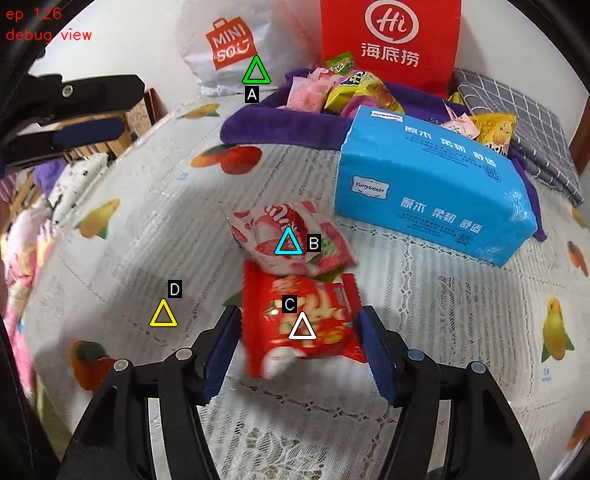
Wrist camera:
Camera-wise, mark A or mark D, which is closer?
mark D
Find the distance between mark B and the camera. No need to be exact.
~13cm
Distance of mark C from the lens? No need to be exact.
~10cm
